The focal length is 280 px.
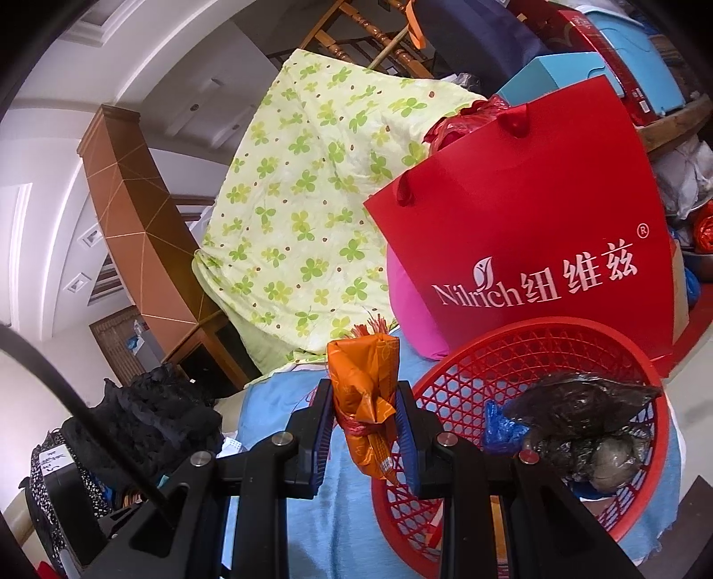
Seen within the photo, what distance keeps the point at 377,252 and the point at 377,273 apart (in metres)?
0.086

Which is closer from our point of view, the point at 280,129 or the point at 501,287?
the point at 501,287

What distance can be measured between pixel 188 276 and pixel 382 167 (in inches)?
43.69

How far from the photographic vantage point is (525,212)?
0.188 meters

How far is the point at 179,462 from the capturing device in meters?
0.689

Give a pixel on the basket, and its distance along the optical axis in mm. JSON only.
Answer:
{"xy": [526, 334], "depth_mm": 237}

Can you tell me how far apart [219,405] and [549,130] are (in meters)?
1.379

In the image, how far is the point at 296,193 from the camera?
3.618 feet

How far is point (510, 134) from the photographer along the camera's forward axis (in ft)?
0.501

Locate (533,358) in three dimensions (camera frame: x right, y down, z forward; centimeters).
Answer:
(17.8, 4.6, 24.1)

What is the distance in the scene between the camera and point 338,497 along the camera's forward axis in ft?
1.154

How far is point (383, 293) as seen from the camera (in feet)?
3.412

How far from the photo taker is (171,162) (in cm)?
213.5

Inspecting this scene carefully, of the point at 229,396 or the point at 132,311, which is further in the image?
the point at 132,311

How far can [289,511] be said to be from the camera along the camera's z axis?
373 millimetres

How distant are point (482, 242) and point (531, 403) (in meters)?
0.151

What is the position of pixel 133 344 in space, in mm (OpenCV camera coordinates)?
(-3802, 497, 3386)

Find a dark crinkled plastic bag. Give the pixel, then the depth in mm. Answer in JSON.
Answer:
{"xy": [579, 414], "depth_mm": 117}

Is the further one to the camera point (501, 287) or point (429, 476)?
point (501, 287)
